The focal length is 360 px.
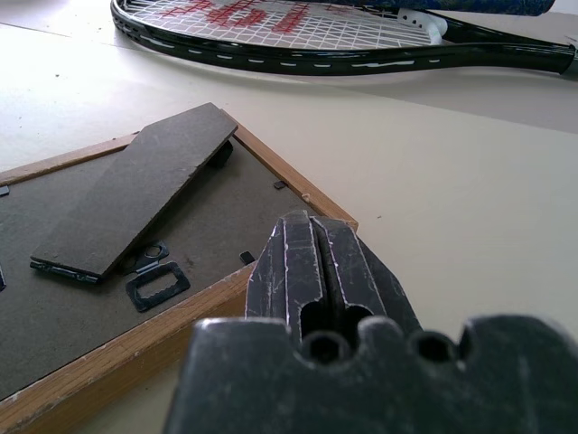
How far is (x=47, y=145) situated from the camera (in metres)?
0.215

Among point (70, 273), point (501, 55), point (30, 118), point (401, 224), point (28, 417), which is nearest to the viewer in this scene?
point (28, 417)

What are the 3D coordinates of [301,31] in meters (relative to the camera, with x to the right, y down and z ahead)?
(0.018, -0.194, 0.371)

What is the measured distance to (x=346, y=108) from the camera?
272 millimetres

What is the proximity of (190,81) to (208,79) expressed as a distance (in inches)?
0.61

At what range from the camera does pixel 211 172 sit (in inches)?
7.18

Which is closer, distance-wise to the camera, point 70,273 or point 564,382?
point 564,382

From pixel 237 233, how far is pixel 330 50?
225mm

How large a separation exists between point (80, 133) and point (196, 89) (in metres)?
0.095

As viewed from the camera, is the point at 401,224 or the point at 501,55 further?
the point at 501,55

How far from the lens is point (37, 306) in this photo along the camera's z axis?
119mm

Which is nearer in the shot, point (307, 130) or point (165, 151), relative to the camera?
point (165, 151)

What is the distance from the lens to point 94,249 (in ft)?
0.428

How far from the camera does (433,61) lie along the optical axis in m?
0.323

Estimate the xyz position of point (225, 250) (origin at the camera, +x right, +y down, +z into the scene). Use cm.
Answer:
(-2.4, 1.3, 14.5)

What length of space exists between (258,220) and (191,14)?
0.341 meters

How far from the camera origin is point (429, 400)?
49 mm

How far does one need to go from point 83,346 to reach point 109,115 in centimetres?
18.4

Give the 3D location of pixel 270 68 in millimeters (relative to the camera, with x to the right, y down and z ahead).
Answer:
(-12, -126, 301)

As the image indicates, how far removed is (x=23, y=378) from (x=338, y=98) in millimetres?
260

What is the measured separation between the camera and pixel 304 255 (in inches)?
2.99

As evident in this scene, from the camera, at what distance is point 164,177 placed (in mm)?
165

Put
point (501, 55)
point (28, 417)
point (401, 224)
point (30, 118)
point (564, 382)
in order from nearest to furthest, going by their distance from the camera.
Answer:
1. point (564, 382)
2. point (28, 417)
3. point (401, 224)
4. point (30, 118)
5. point (501, 55)
